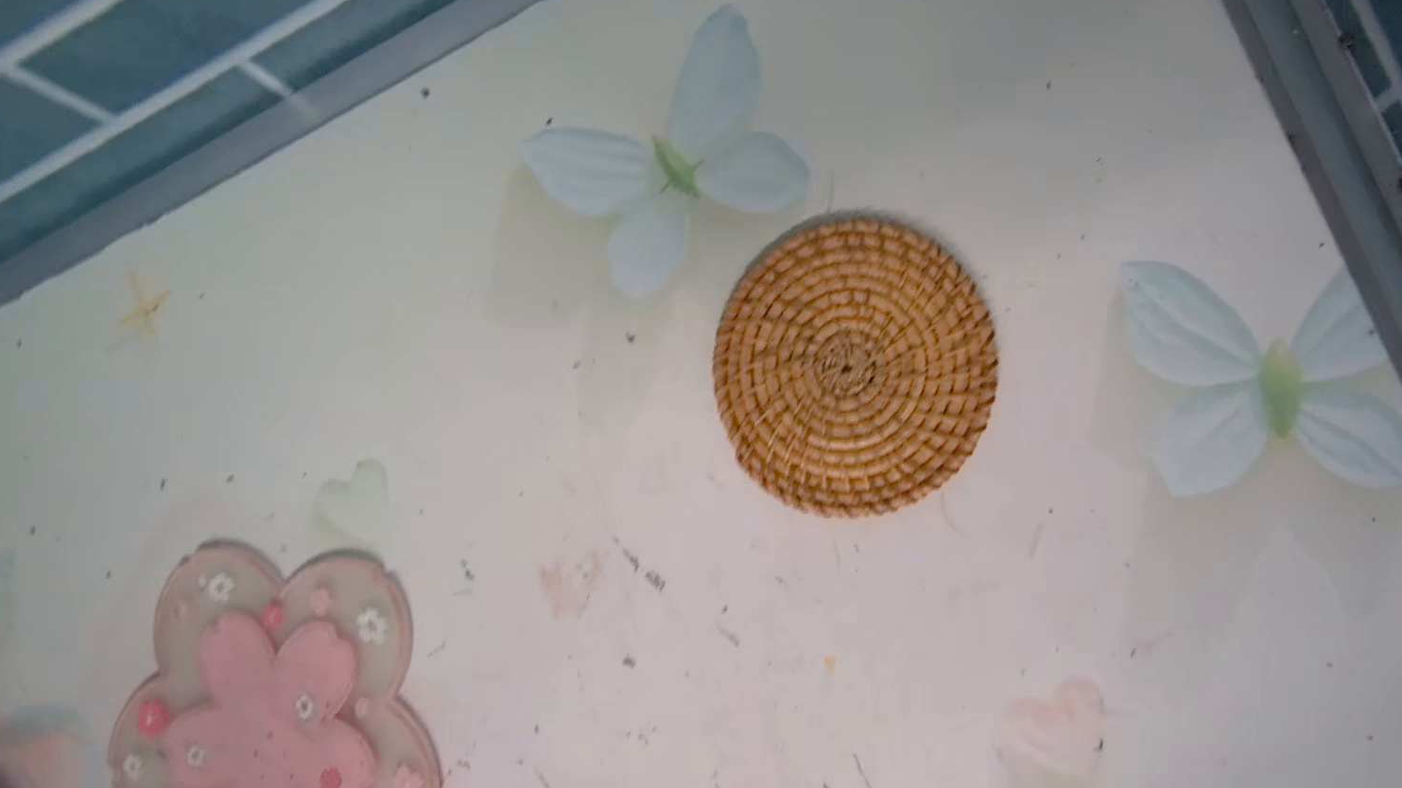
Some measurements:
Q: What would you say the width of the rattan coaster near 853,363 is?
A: 11.1 centimetres
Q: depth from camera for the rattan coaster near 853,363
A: 25.2 centimetres
